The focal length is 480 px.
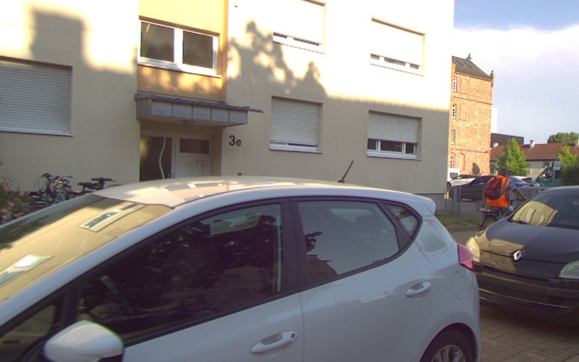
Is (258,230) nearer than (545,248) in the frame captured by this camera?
Yes

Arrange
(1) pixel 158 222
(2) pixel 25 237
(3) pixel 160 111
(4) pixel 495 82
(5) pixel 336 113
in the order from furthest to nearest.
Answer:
(4) pixel 495 82 → (5) pixel 336 113 → (3) pixel 160 111 → (2) pixel 25 237 → (1) pixel 158 222

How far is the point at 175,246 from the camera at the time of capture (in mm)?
3350

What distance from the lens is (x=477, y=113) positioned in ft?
243

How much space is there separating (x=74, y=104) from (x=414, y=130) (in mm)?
10396

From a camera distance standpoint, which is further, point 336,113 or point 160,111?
point 336,113

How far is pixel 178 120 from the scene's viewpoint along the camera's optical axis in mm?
11764

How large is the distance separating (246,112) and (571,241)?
26.7ft

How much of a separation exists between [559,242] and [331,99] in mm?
9753

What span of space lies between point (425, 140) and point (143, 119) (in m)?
9.32

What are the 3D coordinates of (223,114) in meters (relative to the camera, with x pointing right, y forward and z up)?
(-1.46, 10.95, 1.42)

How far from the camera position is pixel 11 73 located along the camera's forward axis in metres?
9.88

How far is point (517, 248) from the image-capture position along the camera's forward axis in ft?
16.1

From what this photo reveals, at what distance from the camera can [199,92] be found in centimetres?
1216

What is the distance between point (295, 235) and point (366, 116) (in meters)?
11.6

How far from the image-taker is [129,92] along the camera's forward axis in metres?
11.0

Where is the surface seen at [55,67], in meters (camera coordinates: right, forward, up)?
(-4.76, 10.28, 2.22)

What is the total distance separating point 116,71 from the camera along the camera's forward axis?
10830mm

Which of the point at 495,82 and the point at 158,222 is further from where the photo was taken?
the point at 495,82

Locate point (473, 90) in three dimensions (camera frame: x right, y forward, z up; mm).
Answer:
(28710, 73472, 13616)

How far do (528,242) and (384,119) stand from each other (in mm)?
10736

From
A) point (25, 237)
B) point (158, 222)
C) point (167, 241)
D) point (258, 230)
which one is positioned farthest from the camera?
point (258, 230)

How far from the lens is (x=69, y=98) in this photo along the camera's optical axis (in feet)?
34.2
